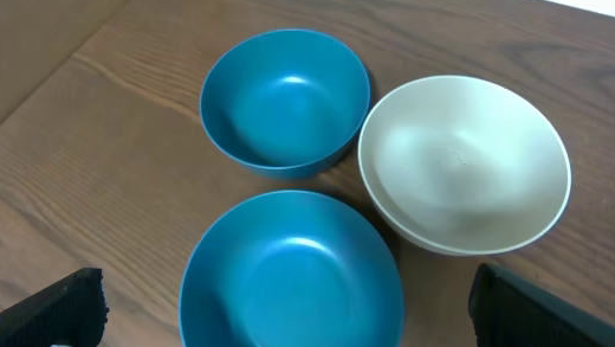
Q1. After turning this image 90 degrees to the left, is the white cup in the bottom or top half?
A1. Top.

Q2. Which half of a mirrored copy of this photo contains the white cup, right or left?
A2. Left.

